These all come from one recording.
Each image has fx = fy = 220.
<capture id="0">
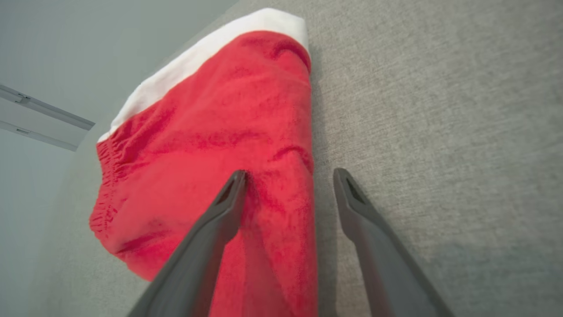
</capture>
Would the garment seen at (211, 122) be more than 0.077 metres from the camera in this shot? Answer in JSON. {"answer": true}
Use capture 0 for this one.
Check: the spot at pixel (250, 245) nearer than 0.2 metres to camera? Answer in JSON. {"answer": true}
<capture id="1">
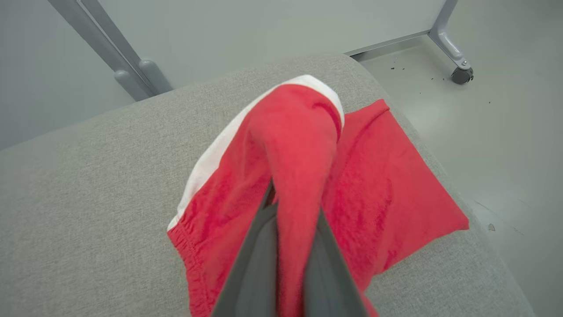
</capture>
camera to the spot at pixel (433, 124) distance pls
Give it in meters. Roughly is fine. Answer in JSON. {"answer_m": 0.63}
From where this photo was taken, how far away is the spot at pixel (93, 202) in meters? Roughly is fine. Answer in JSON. {"answer_m": 0.24}
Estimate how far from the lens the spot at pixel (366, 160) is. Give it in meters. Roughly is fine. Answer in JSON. {"answer_m": 0.23}
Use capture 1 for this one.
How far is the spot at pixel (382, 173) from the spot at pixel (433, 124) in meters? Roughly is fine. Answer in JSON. {"answer_m": 0.55}
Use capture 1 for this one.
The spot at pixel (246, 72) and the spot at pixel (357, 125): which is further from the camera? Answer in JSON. {"answer": "spot at pixel (246, 72)"}
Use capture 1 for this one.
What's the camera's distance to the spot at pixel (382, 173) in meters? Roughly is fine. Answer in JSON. {"answer_m": 0.22}
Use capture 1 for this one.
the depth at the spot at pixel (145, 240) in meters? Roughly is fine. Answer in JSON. {"answer_m": 0.21}
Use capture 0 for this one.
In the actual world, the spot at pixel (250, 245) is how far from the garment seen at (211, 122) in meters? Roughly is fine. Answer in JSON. {"answer_m": 0.07}
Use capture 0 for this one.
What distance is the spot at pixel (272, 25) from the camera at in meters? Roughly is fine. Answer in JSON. {"answer_m": 0.13}
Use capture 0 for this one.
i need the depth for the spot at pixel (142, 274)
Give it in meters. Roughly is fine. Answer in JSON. {"answer_m": 0.14}
